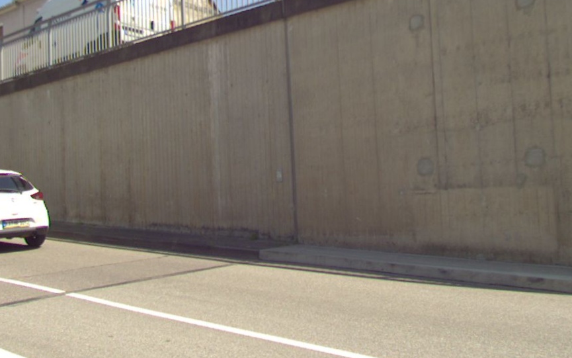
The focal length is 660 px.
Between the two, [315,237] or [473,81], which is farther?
[315,237]

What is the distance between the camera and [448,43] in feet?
32.3

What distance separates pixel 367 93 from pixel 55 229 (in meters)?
5.76

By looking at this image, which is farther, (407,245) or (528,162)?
(407,245)

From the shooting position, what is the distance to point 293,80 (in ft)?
37.6

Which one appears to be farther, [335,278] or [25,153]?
[25,153]

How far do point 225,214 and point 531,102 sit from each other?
5754 millimetres

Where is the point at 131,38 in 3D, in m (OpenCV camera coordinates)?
(-3.83, -3.36, 15.97)

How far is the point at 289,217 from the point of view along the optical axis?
11.5 metres

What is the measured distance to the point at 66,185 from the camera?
51.2 feet

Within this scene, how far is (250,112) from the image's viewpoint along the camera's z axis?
12.1 m

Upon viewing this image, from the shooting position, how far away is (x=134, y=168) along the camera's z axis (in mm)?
14049

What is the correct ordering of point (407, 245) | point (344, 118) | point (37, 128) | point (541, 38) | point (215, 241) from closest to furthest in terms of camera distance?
point (541, 38)
point (407, 245)
point (344, 118)
point (215, 241)
point (37, 128)

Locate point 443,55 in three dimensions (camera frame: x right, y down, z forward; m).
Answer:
(2.31, -1.76, 9.89)

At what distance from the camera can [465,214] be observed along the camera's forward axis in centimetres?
967

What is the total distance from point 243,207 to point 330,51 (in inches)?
126

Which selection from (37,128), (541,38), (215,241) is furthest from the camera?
(37,128)

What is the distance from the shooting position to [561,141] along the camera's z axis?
8.95m

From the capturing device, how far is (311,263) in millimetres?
10199

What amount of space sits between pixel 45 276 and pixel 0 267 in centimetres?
144

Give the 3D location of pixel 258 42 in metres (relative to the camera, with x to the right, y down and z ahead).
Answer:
(-0.51, -2.41, 11.96)

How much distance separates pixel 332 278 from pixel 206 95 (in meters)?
4.88

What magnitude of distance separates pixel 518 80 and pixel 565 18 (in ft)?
3.16
